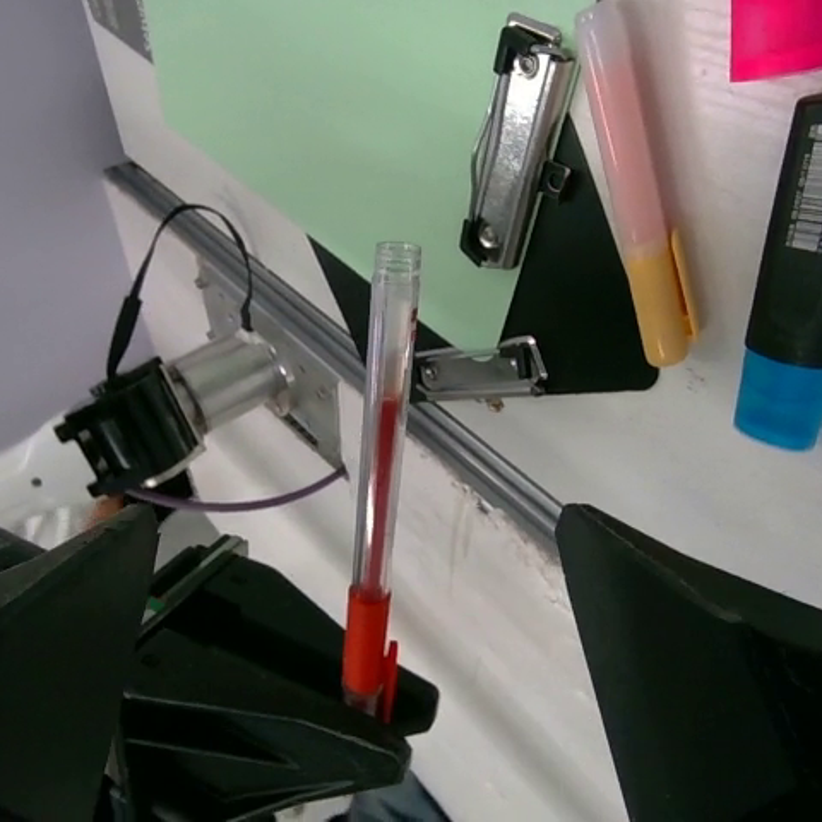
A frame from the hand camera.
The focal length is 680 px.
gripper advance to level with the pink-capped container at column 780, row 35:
98 mm
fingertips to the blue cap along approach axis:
60 mm
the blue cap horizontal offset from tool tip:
134 mm to the right
